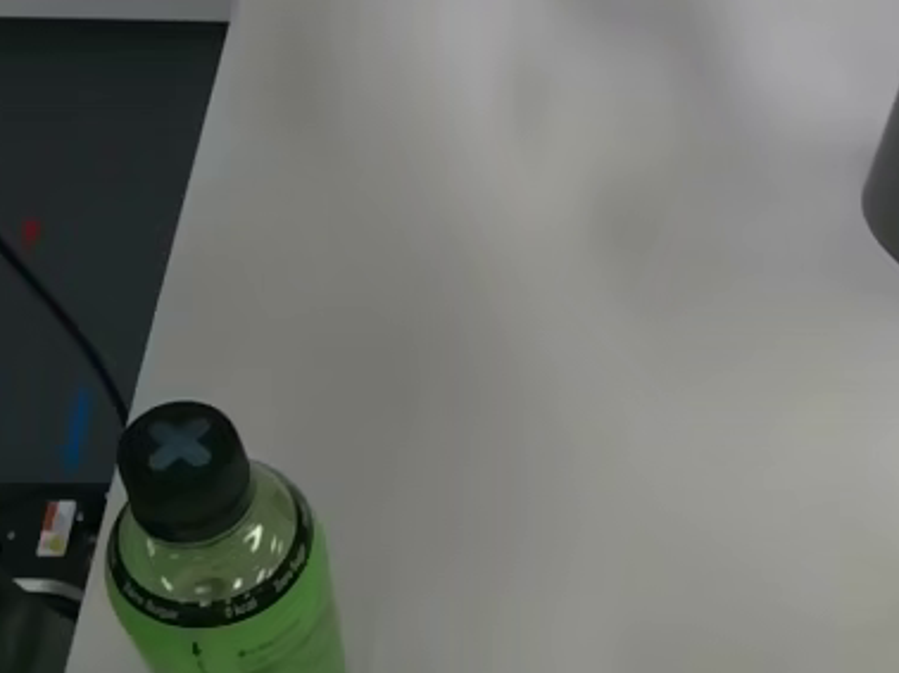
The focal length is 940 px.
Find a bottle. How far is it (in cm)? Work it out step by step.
Position in the image: (222, 579)
Opposite edges: (140, 651), (324, 541)
Apparent size = sqrt((324 - 140)^2 + (651 - 541)^2) = 214 px
True size ≈ 5.9 cm
Depth = focal length * true size / apparent size = 940 * 5.9 / 214 = 25.9 cm
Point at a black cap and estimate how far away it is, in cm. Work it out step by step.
Position in the image: (170, 469)
Opposite edges: (166, 406), (204, 538)
Apparent size = sqrt((204 - 166)^2 + (538 - 406)^2) = 137 px
True size ≈ 3.4 cm
Depth = focal length * true size / apparent size = 940 * 3.4 / 137 = 23.3 cm
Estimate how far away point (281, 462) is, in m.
0.470
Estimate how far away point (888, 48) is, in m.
0.737
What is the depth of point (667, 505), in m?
0.475
